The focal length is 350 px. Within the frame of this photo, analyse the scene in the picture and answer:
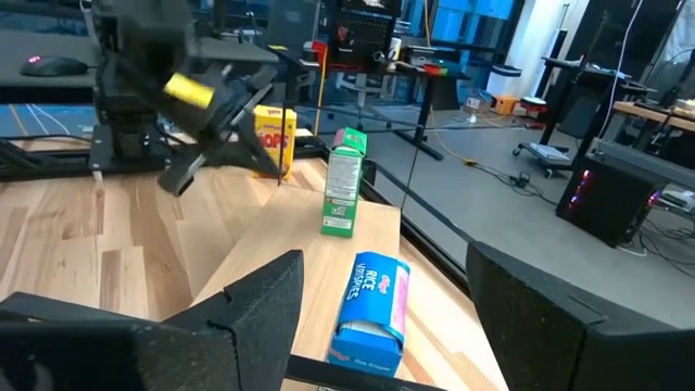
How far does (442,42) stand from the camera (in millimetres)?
4726

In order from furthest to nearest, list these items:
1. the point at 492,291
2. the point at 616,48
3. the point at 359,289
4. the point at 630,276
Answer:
the point at 616,48 > the point at 630,276 > the point at 359,289 > the point at 492,291

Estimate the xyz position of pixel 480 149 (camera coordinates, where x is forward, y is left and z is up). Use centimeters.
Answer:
(392.1, -141.3, 51.8)

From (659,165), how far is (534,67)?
3.147 m

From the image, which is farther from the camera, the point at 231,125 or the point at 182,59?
the point at 231,125

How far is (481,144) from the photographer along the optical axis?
4.046 m

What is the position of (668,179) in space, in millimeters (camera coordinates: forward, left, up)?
(2273, -2050, 105)

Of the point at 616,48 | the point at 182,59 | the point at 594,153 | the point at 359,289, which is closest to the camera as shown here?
the point at 359,289

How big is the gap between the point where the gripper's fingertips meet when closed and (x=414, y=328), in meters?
0.329

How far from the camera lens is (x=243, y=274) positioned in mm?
381

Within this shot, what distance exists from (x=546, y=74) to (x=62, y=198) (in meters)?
5.675

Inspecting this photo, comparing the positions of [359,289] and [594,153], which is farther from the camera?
[594,153]

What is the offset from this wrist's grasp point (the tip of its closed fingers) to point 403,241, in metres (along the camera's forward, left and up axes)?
(0.445, -0.068, -0.053)

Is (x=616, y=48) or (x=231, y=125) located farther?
(x=616, y=48)

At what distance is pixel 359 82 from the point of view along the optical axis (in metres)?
3.718

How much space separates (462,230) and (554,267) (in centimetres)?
57.4

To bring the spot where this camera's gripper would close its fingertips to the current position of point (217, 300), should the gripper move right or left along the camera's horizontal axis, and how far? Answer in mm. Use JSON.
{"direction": "left", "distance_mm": 37}

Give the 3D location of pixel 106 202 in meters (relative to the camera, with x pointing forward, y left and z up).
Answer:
(0.533, 0.376, -0.010)

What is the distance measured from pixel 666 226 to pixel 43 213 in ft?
12.441

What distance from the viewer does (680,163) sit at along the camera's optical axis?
2354 mm

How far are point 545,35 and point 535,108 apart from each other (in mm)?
977

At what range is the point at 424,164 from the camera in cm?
326.4

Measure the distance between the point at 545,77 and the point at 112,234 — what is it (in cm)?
568.2

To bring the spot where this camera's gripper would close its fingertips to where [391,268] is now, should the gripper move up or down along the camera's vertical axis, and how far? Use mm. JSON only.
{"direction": "down", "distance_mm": 27}

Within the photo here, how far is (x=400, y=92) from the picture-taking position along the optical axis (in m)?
4.723

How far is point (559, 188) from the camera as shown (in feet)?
10.593

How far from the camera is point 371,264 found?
220mm
